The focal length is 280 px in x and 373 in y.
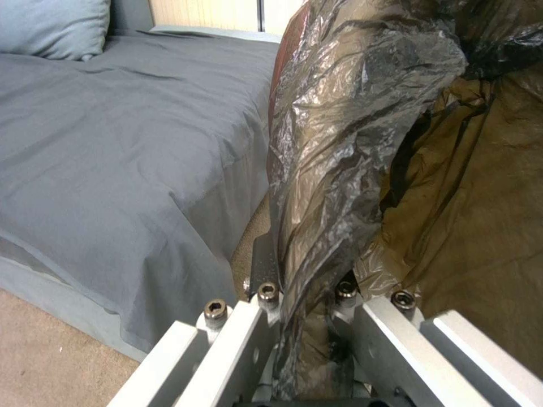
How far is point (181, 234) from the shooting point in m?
0.370

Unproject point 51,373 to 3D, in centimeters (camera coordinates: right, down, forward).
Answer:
(-41.8, 23.8, 53.1)

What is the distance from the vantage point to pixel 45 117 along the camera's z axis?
1.726 ft

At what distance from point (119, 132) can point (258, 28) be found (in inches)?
23.54

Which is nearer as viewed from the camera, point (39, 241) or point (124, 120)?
point (39, 241)

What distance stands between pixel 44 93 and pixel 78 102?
10.5 cm

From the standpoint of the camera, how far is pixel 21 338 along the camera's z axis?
0.571 metres

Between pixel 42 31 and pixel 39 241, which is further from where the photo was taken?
pixel 42 31

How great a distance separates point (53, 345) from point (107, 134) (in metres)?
0.356

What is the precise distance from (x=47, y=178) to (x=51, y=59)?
0.539 metres

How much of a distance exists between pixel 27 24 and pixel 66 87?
30.3 centimetres

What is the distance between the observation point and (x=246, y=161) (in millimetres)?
541

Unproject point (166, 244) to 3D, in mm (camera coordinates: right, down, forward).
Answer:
(-132, 35, 356)

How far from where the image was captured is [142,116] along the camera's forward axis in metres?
0.522

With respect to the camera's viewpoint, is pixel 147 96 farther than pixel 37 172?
Yes

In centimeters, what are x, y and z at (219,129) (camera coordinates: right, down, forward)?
(-8.8, -10.5, 49.3)

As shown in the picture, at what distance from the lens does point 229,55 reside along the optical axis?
0.744 meters

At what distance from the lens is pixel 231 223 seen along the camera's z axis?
1.662 feet

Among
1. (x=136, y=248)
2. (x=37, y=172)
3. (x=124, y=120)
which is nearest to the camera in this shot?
(x=136, y=248)

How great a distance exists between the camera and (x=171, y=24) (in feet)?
3.248

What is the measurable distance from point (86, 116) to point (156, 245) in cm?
32.0

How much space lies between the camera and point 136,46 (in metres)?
0.818

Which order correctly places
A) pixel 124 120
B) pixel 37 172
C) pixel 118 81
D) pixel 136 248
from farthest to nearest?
1. pixel 118 81
2. pixel 124 120
3. pixel 37 172
4. pixel 136 248
